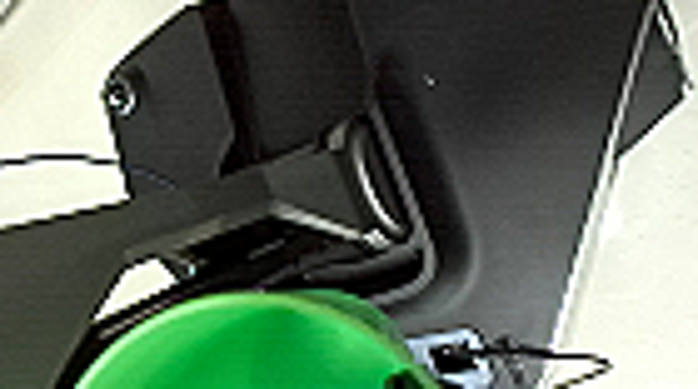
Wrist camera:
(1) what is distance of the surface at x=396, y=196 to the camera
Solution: Around 39.4 cm.
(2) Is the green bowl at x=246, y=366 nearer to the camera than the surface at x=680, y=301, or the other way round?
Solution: The green bowl at x=246, y=366.
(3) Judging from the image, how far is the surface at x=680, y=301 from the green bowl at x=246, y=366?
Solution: Around 66.0 cm.
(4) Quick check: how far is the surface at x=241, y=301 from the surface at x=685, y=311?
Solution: Around 68.7 cm.
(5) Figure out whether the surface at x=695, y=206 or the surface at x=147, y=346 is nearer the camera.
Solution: The surface at x=147, y=346.
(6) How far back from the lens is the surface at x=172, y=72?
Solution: Around 59.5 cm.
